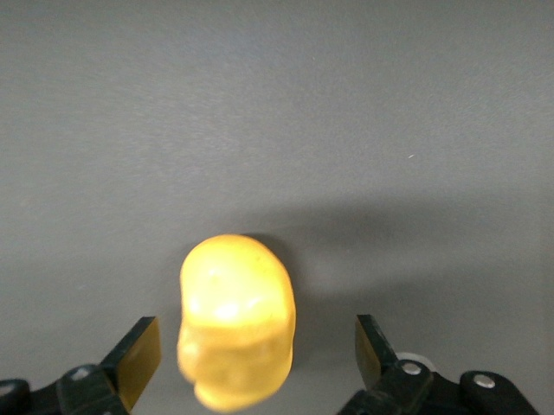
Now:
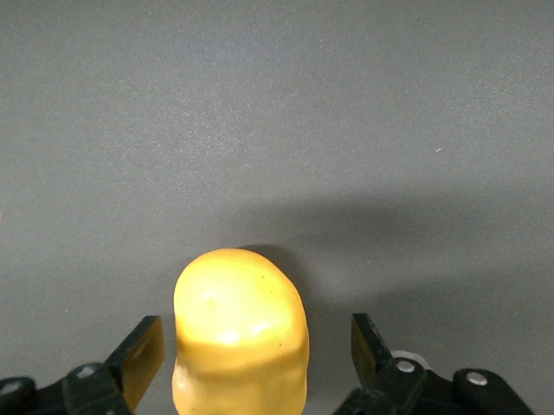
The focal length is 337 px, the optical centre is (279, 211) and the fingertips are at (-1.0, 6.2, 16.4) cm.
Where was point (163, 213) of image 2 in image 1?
[171, 203]
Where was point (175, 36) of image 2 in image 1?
[186, 49]
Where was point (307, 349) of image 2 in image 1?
[294, 322]
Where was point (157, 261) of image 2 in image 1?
[165, 245]
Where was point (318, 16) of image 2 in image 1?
[312, 37]
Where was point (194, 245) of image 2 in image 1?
[198, 232]
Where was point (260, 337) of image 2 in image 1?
[255, 308]
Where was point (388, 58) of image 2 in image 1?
[370, 75]
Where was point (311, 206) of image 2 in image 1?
[300, 201]
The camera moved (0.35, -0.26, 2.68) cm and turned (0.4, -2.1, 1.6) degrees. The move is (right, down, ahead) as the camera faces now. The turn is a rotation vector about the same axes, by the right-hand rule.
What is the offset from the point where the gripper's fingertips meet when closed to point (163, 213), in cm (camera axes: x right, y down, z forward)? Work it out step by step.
Same point in image 1: (171, 203)
Lens distortion: small
Without the rotation = (171, 203) rotated by (-0.4, 2.1, -1.6) degrees = (184, 208)
Parallax in x = 184 − 163 = 21 px
Pixels from centre = 184 − 279 = -95 px
Depth = (focal length × move right − pixels from centre × move ahead) ÷ parallax = (337 × 0.35 − (-95) × 2.68) ÷ 21 = (117.95 − (-254.6)) ÷ 21 = 372.55 ÷ 21 = 17.7 cm
Right of the camera = (x − centre x) × depth ÷ focal length = (163 − 279) × 17.7 ÷ 337 = -6.1 cm
Down from the camera = (y − centre y) × depth ÷ focal length = (213 − 211) × 17.7 ÷ 337 = 0.1 cm
From the fingertips = (right, down, depth) − fingertips = (-6.1, 0.1, 17.7) − (-1.0, 6.2, 16.4) = (-5.1, -6.1, 1.3) cm
Between the fingers? no
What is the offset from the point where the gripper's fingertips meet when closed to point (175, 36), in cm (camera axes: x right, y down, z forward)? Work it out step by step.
Same point in image 1: (186, 49)
Lens distortion: small
Without the rotation = (186, 49) rotated by (-0.4, 2.1, -1.6) degrees = (195, 56)
Parallax in x = 195 − 175 = 20 px
Pixels from centre = 195 − 279 = -84 px
Depth = (focal length × move right − pixels from centre × move ahead) ÷ parallax = (337 × 0.35 − (-84) × 2.68) ÷ 20 = (117.95 − (-225.12)) ÷ 20 = 343.07 ÷ 20 = 17.2 cm
Right of the camera ≈ -5.4 cm
Down from the camera ≈ -9.1 cm
From the fingertips = (right, down, depth) − fingertips = (-5.4, -9.1, 17.2) − (-1.0, 6.2, 16.4) = (-4.4, -15.3, 0.8) cm
Between the fingers? no
